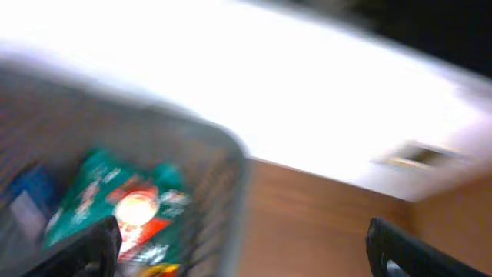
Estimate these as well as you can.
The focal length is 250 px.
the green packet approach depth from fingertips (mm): 262
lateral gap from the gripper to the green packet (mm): left by 203
